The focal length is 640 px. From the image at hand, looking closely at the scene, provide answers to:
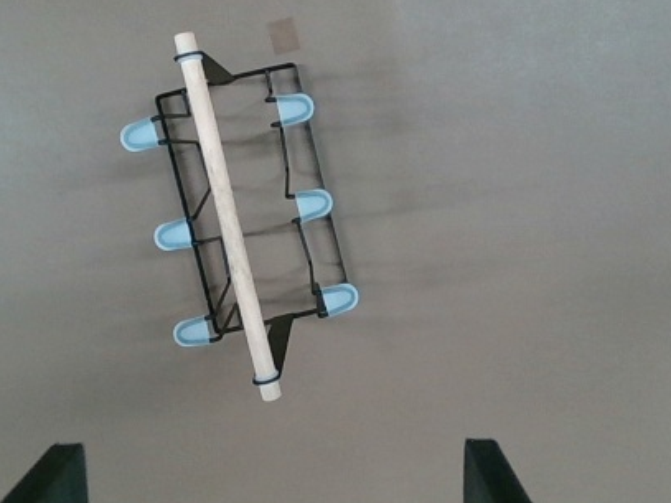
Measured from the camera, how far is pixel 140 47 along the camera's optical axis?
0.564m

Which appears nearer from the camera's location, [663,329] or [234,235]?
[234,235]

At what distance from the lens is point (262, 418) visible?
0.626m

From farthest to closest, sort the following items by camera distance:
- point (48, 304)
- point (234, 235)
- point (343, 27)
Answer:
point (48, 304) → point (343, 27) → point (234, 235)

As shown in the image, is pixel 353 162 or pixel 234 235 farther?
pixel 353 162

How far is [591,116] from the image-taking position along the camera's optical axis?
583 millimetres

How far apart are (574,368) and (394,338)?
175mm

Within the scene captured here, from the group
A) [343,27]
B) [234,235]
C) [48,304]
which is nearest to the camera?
[234,235]

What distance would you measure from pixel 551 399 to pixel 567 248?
0.148 meters

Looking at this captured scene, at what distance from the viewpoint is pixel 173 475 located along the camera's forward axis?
63.4 centimetres

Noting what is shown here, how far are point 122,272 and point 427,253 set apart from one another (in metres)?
0.287

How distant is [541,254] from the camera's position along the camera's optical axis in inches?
23.77

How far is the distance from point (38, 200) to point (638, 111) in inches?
22.08

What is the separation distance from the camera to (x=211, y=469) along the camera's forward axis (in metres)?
0.633

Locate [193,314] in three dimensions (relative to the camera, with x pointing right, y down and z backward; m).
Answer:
(-0.135, 0.059, -0.607)

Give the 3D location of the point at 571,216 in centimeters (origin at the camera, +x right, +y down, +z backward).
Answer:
(21.9, -3.3, -59.8)

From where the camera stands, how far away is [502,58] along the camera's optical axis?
0.572 m

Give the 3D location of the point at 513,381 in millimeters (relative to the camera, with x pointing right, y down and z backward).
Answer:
(170, 124, -624)

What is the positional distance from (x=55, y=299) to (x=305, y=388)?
0.253 meters

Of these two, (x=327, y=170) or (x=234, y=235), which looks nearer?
(x=234, y=235)

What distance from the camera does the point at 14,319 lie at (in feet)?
1.982

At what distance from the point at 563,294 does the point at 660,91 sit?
20.6 cm

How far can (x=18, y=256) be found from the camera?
594 mm
